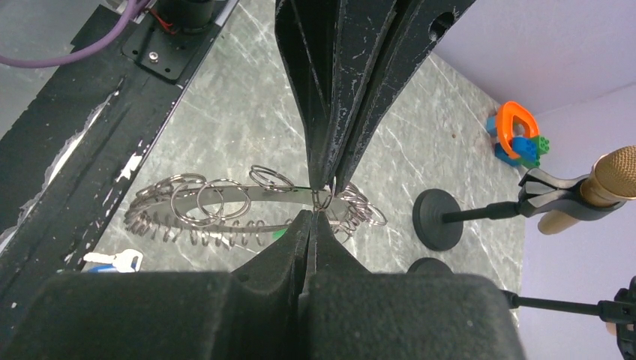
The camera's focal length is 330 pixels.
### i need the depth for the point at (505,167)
71.3cm.

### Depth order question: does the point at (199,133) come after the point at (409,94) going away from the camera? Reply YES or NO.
NO.

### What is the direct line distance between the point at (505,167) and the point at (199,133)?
63.4cm.

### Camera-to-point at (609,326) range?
36.1cm.

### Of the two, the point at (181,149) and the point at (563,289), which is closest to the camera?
The point at (181,149).

